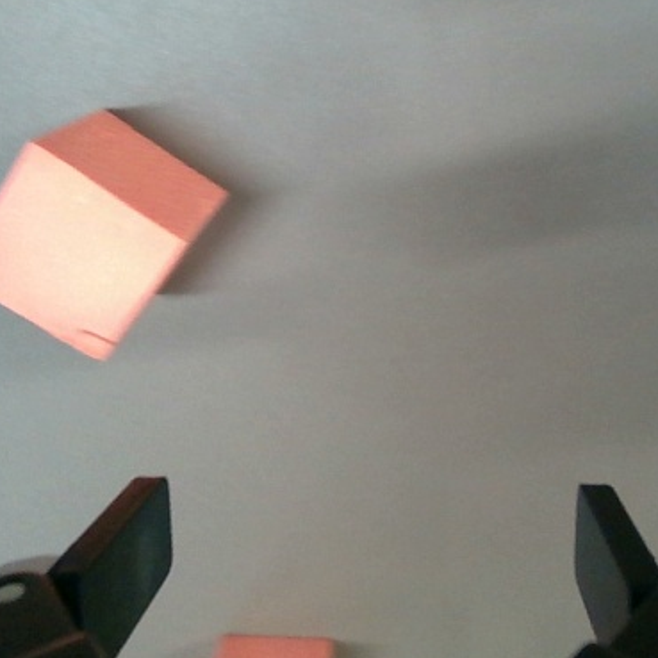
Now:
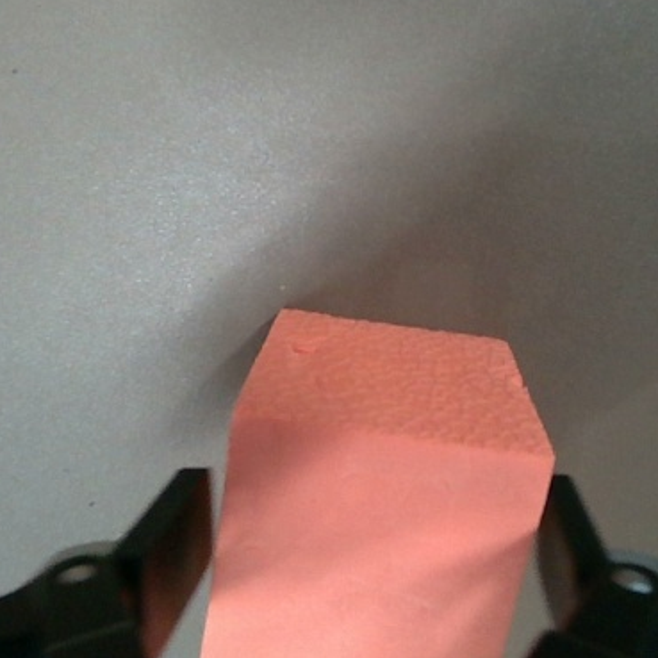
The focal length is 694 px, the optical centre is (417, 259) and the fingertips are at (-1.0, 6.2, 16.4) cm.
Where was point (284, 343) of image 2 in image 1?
[88, 126]
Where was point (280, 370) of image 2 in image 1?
[73, 136]
